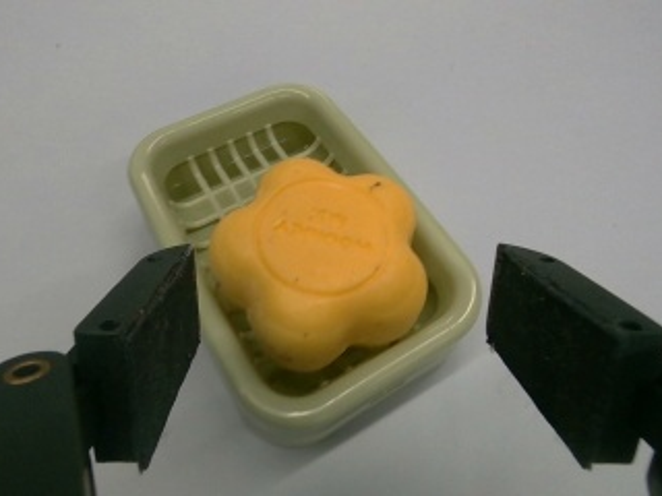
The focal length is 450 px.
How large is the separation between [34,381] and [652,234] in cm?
22.8

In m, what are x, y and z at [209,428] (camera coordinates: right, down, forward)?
(-0.041, 0.060, 0.147)

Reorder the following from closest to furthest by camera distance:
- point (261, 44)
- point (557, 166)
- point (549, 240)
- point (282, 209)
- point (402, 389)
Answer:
point (282, 209)
point (402, 389)
point (549, 240)
point (557, 166)
point (261, 44)

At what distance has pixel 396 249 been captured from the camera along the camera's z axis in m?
0.128

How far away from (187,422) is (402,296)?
8.4 cm

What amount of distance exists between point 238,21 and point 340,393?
220 millimetres

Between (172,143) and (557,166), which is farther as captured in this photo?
(557,166)

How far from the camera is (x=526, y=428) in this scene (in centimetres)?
15.7

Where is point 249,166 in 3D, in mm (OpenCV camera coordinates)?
(-35, -35, 190)

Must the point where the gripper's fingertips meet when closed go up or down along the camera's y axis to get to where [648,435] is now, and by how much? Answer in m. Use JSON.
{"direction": "down", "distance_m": 0.020}

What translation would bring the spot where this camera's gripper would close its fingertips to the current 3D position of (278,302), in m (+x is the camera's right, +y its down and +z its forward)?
(-0.015, 0.007, 0.006)

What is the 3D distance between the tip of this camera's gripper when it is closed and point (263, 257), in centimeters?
2.3

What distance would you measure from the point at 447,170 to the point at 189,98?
0.432 ft

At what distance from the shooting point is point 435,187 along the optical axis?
20.6cm

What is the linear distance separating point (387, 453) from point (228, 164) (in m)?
0.125

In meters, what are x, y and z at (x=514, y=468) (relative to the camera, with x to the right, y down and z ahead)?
(0.059, 0.072, 0.150)

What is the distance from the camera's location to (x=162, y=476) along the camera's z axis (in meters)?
0.139

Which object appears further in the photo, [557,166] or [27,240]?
[557,166]

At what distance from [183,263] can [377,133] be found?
0.154 m

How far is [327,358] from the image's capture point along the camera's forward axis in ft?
0.414

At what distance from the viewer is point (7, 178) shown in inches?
7.46

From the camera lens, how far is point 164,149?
16.7 cm

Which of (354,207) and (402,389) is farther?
(402,389)

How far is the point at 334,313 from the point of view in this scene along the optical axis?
0.120m

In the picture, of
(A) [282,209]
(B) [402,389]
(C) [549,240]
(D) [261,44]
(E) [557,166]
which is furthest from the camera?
(D) [261,44]

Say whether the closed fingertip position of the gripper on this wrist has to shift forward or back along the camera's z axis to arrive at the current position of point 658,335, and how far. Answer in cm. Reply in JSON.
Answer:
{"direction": "back", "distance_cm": 4.7}

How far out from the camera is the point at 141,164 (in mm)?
160
